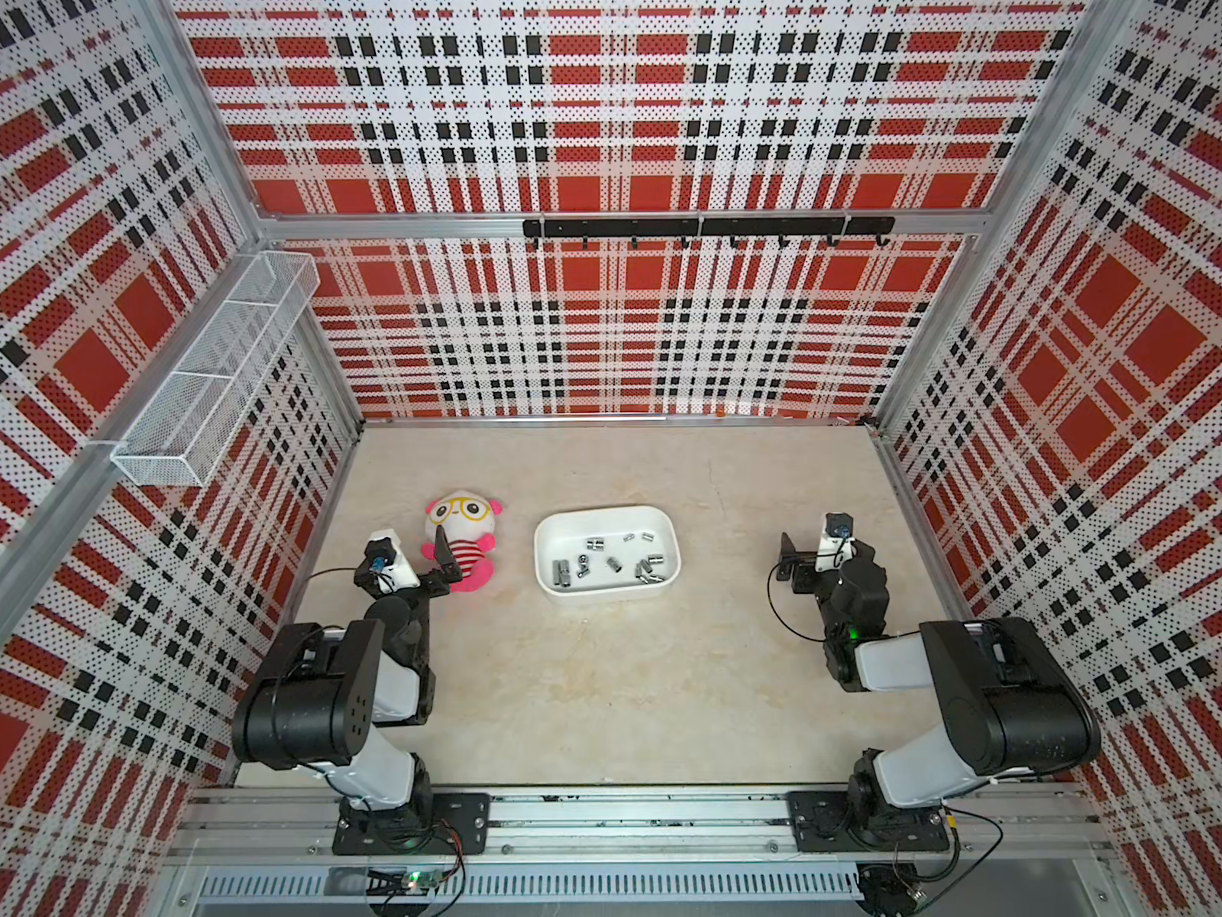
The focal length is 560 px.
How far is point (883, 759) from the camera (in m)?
0.654
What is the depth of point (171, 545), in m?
0.746
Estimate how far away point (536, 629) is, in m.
0.931
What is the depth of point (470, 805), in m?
0.765
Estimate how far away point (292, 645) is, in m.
0.515
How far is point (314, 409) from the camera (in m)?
1.140
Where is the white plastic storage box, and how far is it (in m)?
(580, 550), 1.017 m
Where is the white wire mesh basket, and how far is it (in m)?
(179, 440), 0.694 m
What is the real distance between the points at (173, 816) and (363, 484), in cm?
59.9
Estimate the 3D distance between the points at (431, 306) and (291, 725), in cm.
80.4
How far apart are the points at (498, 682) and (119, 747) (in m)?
0.463
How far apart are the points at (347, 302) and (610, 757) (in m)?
0.909
